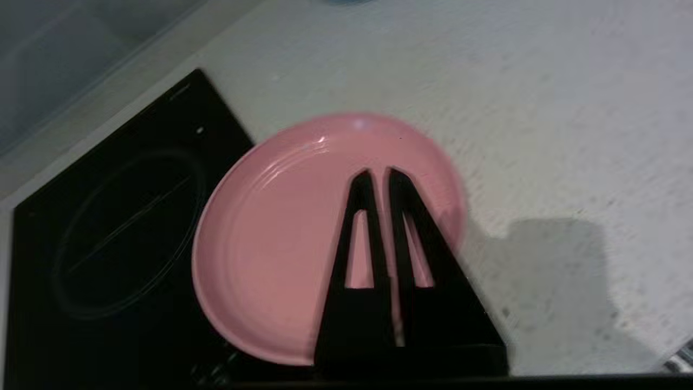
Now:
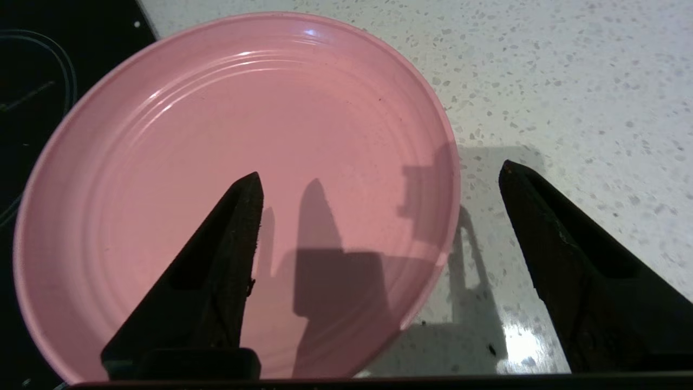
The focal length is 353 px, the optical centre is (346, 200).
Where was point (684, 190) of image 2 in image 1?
[614, 192]
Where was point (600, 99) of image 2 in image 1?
[550, 140]
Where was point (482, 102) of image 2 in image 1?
[469, 154]
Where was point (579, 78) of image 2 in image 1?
[533, 128]
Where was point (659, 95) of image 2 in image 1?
[589, 132]
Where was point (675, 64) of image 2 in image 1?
[596, 111]
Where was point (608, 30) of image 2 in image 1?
[548, 94]
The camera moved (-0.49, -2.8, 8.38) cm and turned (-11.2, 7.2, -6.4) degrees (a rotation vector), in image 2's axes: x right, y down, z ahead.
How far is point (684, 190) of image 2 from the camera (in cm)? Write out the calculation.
Match in image 1: (614, 192)
Lens distortion: small
With the camera's turn undone = (614, 192) rotated by (11.2, -7.2, 6.4) degrees = (556, 151)
Shift in x = 556 - 684 = -128 px
Pixels from centre = 556 - 346 = 210 px
Depth = (focal length * move right - pixels from centre * move ahead) / shift = (353 * (-0.49) - 210 * 8.38) / (-128) = (-172.97 - 1759.8) / (-128) = -1932.77 / (-128) = 15.1 cm
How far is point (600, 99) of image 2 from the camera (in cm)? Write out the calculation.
Match in image 1: (550, 140)
Lens distortion: small
With the camera's turn undone = (550, 140) rotated by (11.2, -7.2, 6.4) degrees = (511, 93)
Shift in x = 511 - 600 = -89 px
Pixels from centre = 511 - 346 = 165 px
Depth = (focal length * move right - pixels from centre * move ahead) / shift = (353 * (-0.49) - 165 * 8.38) / (-89) = (-172.97 - 1382.7) / (-89) = -1555.67 / (-89) = 17.5 cm
